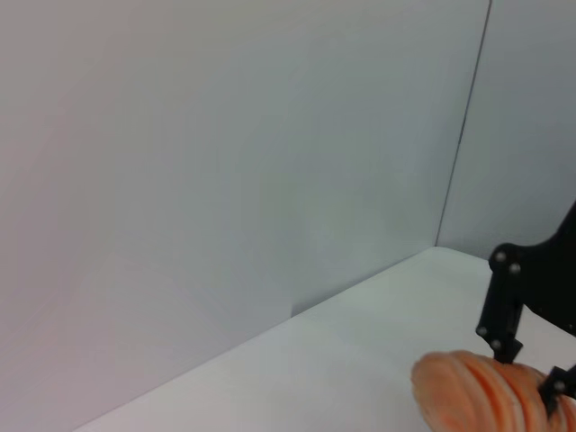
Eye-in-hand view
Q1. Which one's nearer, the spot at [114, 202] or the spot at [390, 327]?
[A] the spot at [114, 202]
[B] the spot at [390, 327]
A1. [A] the spot at [114, 202]

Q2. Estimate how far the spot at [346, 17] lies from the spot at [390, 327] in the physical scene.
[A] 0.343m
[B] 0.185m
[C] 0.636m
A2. [A] 0.343m

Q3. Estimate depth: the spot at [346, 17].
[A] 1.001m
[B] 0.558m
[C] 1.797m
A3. [B] 0.558m

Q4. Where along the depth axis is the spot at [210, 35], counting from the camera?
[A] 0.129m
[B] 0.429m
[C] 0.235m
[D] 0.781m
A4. [B] 0.429m

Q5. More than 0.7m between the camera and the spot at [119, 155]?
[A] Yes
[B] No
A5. [B] No

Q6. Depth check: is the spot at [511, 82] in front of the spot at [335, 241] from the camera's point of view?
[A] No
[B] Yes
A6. [A] No

